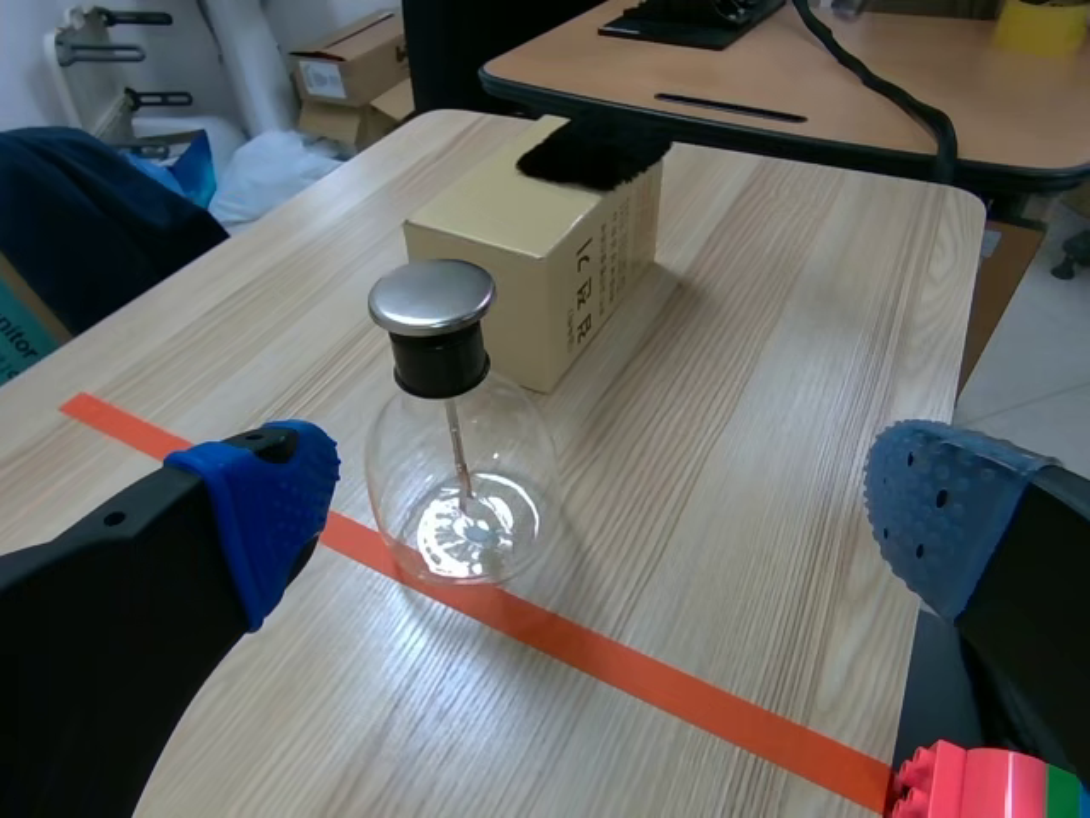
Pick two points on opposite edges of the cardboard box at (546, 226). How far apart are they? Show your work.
Actual size ≈ 13.0 cm
Opposite edges: (492, 157), (612, 310)
Size in the image = √((612 − 492)² + (310 − 157)²) = 194 px
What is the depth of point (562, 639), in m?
0.32
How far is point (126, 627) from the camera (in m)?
0.07
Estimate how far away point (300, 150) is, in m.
2.11
